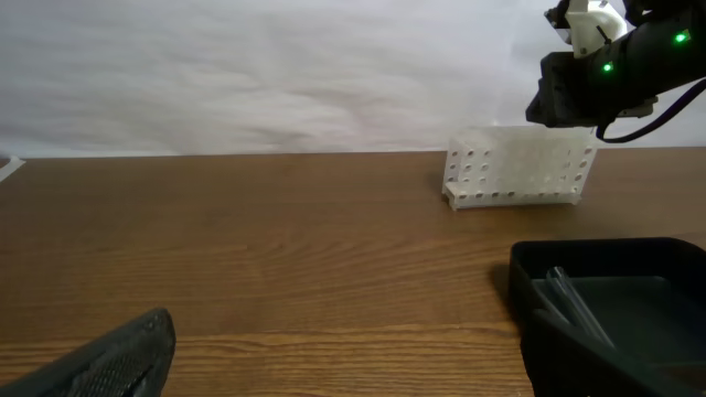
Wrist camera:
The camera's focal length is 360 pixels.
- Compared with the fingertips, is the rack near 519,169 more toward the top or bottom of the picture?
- top
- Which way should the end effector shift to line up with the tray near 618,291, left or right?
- right
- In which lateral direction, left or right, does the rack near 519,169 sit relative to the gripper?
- right
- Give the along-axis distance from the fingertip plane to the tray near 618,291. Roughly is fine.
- 0.21 m
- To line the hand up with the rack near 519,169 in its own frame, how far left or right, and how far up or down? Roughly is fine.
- right: 0.20 m and down: 0.09 m
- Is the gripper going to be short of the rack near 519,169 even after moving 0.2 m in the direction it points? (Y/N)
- Y
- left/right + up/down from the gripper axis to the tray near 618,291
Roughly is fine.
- right: 0.25 m and down: 0.16 m
